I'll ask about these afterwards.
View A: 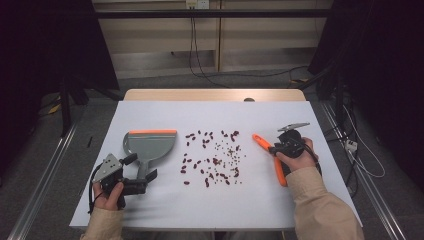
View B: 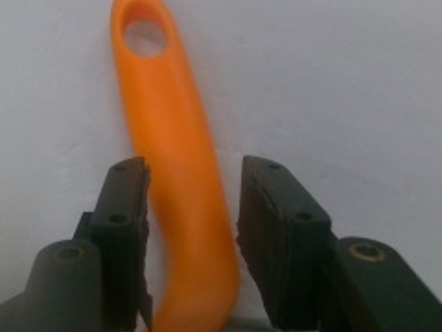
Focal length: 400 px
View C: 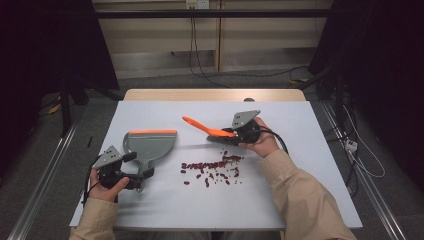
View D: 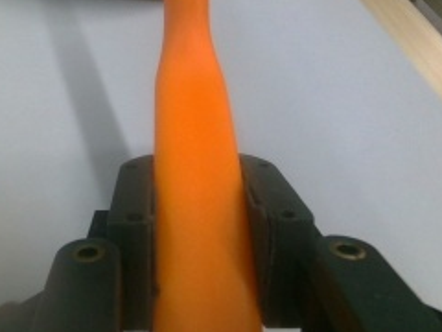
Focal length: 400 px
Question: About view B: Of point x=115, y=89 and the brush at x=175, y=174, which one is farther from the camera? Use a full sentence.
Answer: For the brush at x=175, y=174 versus point x=115, y=89, the deeper object is point x=115, y=89.

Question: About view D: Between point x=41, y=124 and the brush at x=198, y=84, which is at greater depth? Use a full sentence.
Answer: In terms of distance to the camera, between point x=41, y=124 and the brush at x=198, y=84 the larger belongs to point x=41, y=124.

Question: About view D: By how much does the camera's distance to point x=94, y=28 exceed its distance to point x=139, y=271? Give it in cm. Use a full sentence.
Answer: Compared with point x=139, y=271, point x=94, y=28 is farther from the lens by 14 cm.

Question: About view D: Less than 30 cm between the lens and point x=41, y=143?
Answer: yes

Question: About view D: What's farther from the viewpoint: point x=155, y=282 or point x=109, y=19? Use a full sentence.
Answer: Of point x=155, y=282 and point x=109, y=19, the camera is farther from point x=109, y=19.

